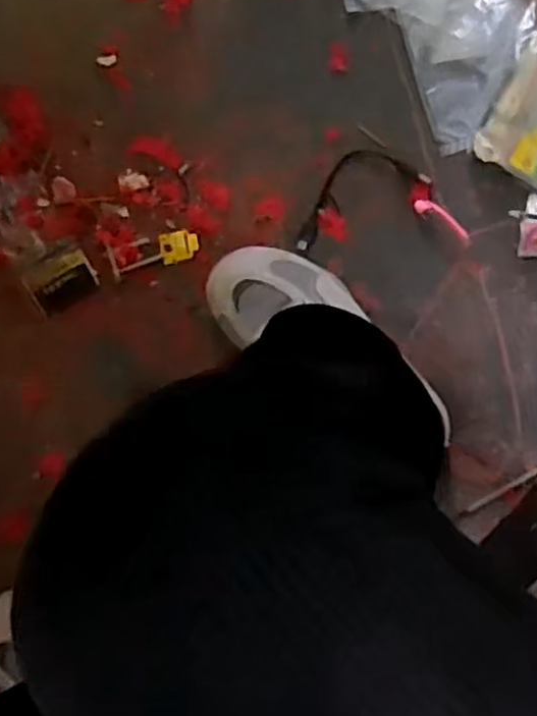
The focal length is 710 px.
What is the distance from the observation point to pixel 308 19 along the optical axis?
1.996 feet

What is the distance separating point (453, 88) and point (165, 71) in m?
0.26

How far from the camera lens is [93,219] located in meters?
0.67

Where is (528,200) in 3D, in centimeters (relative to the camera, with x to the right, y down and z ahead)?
(22.6, -13.8, 59.6)

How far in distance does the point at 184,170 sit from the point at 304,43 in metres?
0.16

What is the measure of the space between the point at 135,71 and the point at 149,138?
0.06 metres

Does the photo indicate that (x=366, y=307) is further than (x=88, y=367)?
No

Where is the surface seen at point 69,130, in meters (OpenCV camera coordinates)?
(-0.183, -0.212, 0.665)

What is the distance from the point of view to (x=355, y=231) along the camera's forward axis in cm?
63.2

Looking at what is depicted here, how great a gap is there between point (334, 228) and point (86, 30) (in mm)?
296

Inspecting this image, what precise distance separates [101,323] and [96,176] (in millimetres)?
139

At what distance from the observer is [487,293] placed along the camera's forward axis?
61.4 centimetres

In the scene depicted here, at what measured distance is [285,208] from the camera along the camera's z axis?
636 millimetres

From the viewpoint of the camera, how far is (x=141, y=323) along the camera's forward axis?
2.257 ft

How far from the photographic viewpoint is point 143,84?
0.65 meters

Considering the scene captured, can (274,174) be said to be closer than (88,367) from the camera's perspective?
Yes

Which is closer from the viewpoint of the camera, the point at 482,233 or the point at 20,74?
the point at 482,233

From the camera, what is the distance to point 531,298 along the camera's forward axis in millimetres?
609

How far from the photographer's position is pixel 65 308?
2.309 feet

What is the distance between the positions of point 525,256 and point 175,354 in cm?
33.2

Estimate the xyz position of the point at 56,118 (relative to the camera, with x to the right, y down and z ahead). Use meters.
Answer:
(-0.196, -0.223, 0.667)
